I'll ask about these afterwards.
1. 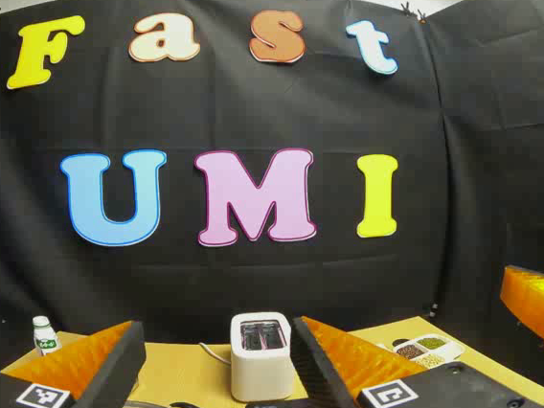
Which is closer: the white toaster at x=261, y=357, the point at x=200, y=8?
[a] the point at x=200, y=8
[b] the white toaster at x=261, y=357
b
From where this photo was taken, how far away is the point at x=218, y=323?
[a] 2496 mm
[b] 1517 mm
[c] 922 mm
c
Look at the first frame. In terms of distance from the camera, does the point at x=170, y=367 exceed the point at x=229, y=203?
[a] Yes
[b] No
b
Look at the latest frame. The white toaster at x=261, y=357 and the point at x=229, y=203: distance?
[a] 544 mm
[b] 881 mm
a
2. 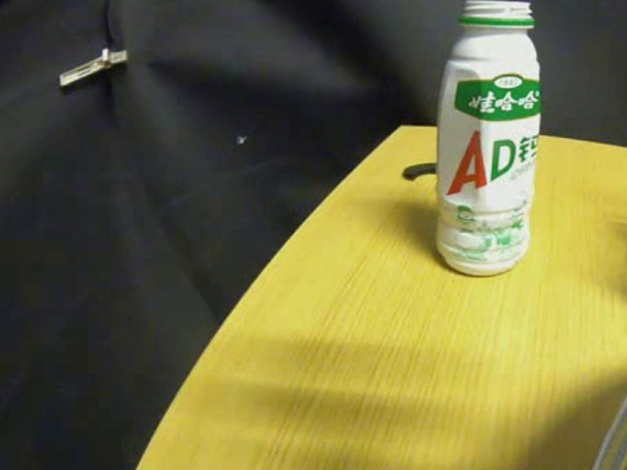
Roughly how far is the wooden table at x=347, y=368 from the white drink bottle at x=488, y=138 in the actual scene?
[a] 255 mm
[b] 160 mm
b
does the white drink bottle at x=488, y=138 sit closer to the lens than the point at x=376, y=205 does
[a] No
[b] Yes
b
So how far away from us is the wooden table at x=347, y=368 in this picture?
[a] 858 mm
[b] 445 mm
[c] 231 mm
c
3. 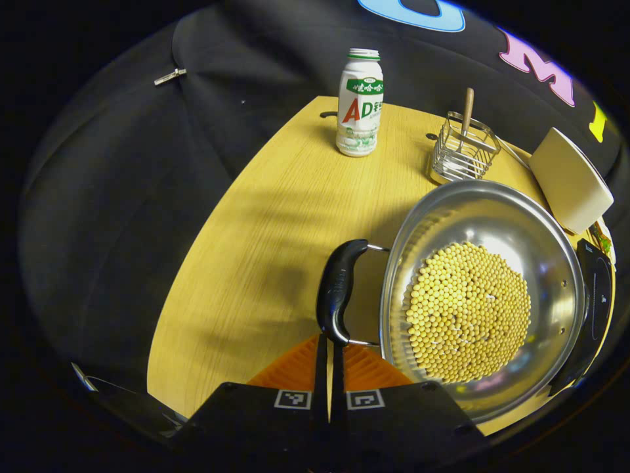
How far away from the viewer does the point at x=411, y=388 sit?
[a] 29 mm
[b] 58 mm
b
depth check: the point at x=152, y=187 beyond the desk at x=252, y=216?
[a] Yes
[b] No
a
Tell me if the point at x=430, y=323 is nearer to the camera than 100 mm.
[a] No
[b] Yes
a
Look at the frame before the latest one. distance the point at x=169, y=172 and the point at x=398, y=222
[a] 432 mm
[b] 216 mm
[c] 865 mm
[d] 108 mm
a
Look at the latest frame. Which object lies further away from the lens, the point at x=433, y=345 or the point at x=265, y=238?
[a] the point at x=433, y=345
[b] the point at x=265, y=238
b
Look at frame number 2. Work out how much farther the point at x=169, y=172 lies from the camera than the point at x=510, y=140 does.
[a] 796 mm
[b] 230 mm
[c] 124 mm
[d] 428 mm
d
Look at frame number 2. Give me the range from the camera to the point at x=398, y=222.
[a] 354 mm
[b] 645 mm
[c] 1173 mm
a
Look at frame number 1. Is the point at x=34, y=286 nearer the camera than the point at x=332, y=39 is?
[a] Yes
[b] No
a
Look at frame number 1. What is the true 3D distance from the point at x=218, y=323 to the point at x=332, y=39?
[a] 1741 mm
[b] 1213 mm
b
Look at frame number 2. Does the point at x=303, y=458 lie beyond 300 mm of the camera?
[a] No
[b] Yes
a
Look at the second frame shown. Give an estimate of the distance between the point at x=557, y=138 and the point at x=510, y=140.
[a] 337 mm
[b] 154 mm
a
